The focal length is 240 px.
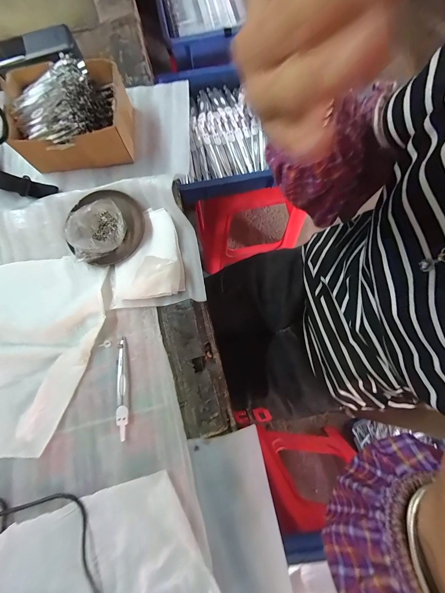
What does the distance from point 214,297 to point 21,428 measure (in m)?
0.35

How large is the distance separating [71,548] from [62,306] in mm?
302

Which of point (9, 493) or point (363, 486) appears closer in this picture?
point (363, 486)

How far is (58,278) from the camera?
36.4 centimetres

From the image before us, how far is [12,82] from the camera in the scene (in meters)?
0.35

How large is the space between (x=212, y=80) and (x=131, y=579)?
87.2 cm

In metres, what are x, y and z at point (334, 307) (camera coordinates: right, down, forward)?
(0.168, 0.017, 0.366)

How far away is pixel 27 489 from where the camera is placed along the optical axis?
0.30m

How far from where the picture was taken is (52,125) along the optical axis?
0.33m

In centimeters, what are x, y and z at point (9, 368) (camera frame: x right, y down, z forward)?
(-29.3, 9.9, 33.5)

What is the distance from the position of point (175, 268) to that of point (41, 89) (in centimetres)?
30.3

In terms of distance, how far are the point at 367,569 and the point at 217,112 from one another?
690 mm

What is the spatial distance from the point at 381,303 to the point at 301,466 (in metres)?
0.87

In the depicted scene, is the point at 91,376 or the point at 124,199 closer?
the point at 91,376

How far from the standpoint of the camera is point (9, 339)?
1.111 ft

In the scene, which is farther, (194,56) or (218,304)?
(194,56)

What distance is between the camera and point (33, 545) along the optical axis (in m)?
0.29

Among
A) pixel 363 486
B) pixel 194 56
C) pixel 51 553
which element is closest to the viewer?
pixel 363 486

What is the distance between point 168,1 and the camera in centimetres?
62.4

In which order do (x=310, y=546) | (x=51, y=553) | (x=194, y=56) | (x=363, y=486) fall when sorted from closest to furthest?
(x=363, y=486) → (x=51, y=553) → (x=310, y=546) → (x=194, y=56)

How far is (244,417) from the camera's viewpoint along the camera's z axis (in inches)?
17.76

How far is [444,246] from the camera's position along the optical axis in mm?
202

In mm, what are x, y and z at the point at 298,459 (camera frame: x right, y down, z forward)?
(275, 591, 887)
